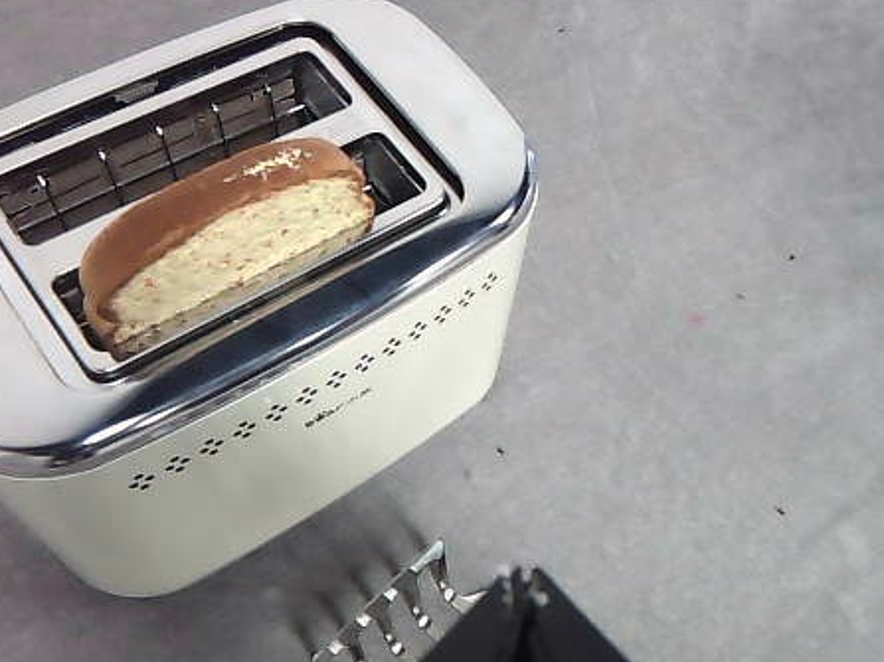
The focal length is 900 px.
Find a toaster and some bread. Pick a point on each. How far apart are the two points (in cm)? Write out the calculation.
Toaster: pixel (155, 465), depth ≈ 32.8 cm
Bread: pixel (267, 210), depth ≈ 29.3 cm
Gap across the image ≈ 9.9 cm
Depth gap = 32.8 - 29.3 = 3.5 cm
Total distance = sqrt(gap across the image^2 + depth gap^2) = sqrt(9.9^2 + 3.5^2) = 10.5 cm
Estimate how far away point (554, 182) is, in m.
0.62
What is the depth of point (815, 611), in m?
0.50
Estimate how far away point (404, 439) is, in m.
0.47
